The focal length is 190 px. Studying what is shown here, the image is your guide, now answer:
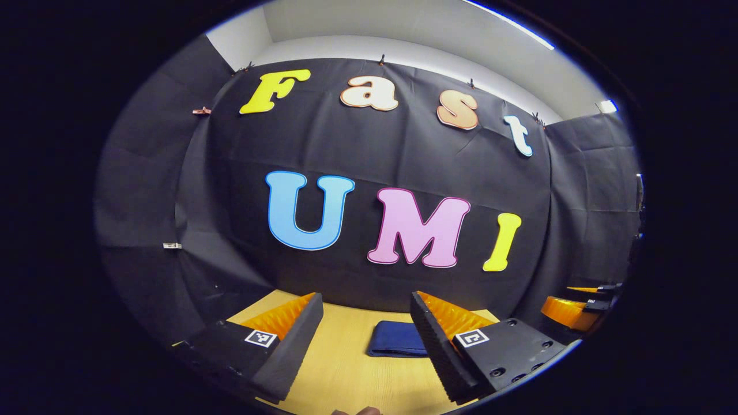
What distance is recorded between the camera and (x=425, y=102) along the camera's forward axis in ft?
1.979

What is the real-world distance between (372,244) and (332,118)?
542 millimetres

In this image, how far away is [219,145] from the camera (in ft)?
1.809

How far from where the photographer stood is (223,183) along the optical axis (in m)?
0.600

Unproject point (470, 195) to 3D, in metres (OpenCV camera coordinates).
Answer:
(0.390, -0.067, 0.630)

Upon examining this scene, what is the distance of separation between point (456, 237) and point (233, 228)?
92.2 cm

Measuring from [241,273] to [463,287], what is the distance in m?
0.996

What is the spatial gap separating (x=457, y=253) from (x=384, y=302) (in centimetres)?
39.1

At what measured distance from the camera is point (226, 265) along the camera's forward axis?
598mm

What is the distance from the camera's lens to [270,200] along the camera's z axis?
61.3 centimetres

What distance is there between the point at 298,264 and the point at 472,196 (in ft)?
2.446

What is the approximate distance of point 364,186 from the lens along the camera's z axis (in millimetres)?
635

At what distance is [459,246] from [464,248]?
2.8 cm

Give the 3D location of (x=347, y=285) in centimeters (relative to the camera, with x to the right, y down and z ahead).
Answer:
(-8.7, 34.3, 69.5)

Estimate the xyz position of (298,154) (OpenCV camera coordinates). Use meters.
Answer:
(-0.246, -0.227, 0.586)

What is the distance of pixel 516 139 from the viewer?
0.595 meters

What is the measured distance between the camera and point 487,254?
0.669m

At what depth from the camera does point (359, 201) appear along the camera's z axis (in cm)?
64.0
